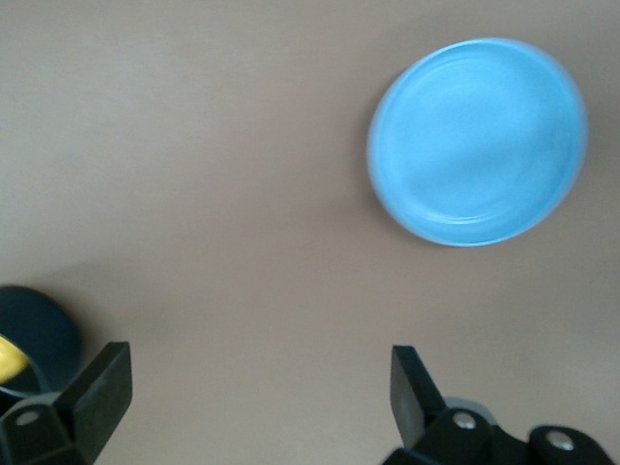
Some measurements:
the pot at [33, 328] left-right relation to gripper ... Left.
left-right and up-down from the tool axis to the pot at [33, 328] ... Left 26.3 cm, then down 11.9 cm.
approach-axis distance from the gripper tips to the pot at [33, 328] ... 29.2 cm.
